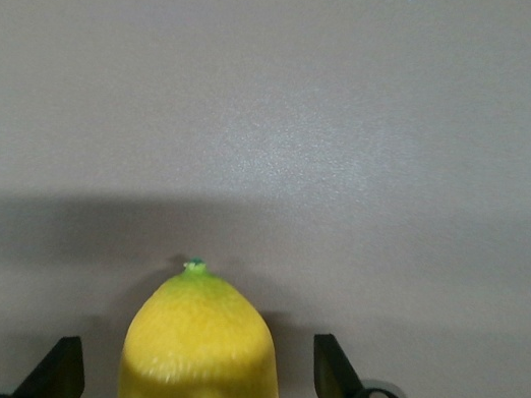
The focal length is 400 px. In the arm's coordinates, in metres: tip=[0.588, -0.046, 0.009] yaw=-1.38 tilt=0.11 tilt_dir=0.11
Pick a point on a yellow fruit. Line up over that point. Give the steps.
Yellow fruit: at (198, 374)
Going straight down, the gripper lands at: (199, 341)
Error right in the picture ≈ 0.002 m
Error up in the picture ≈ 0.004 m
Picture right, in the arm's axes = (cos(yaw), sin(yaw)) = (cos(-1.38), sin(-1.38)) = (0.190, -0.982)
Picture up, in the arm's axes = (-sin(yaw), cos(yaw)) = (0.982, 0.190)
Move = error right × picture right + error up × picture up = 0.002 × (0.190, -0.982) + 0.004 × (0.982, 0.190) = (0.004, -0.001) m
Goal = tip + move = (0.588, -0.046) + (0.004, -0.001) = (0.592, -0.047) m
Length of the move = √(0.004² + (-0.001)²) = 0.004 m
Lined up to begin with (within 0.02 m)? 0.004 < 0.02, so yes
